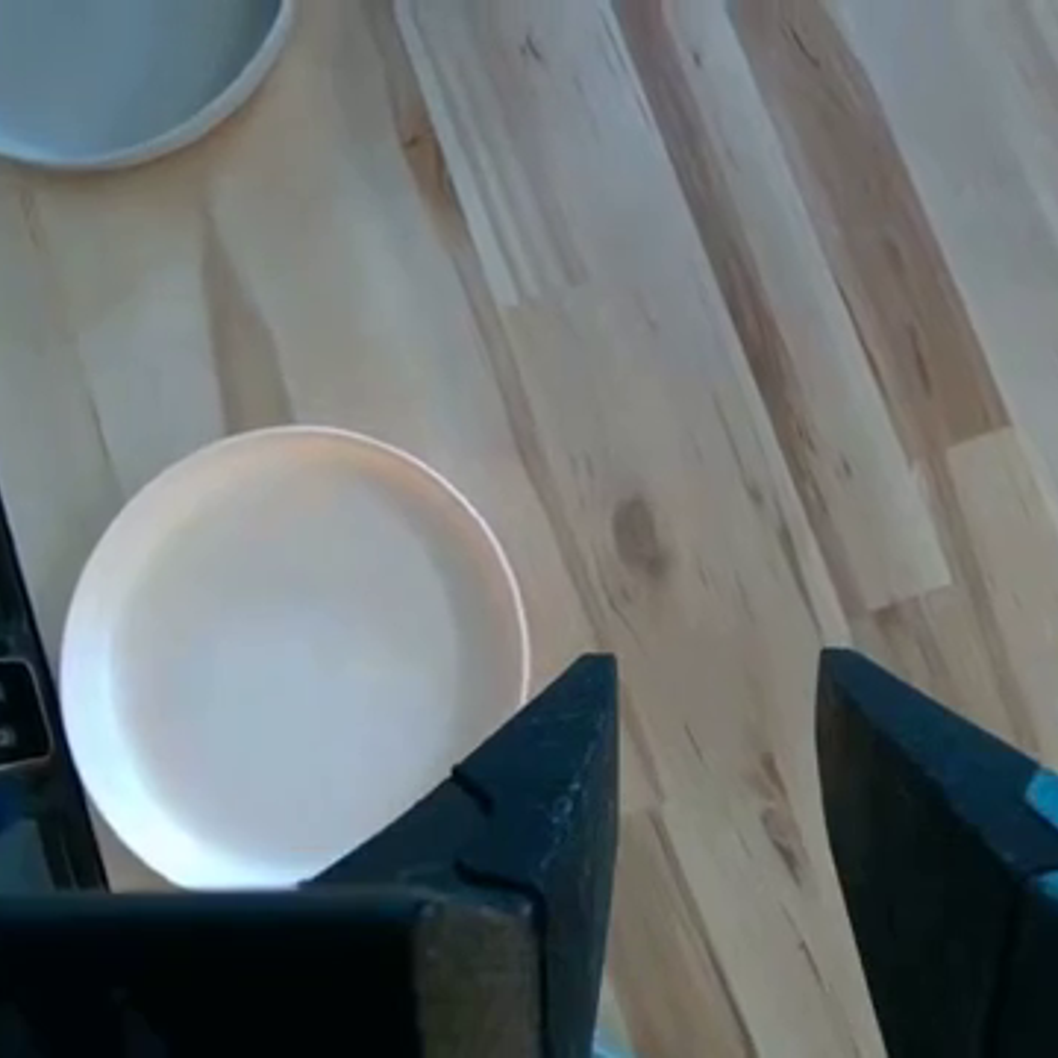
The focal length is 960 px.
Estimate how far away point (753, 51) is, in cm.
39.6
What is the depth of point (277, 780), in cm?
38.0
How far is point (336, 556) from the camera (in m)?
0.39
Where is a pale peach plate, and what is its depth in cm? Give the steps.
Location: (298, 650)
Opposite edges: (92, 795), (464, 497)
Apparent size = √((464 - 92)² + (795 - 497)²) = 477 px
Real size ≈ 18.6 cm
Depth = focal length × real size / apparent size = 960 × 18.6 / 477 = 37.4 cm
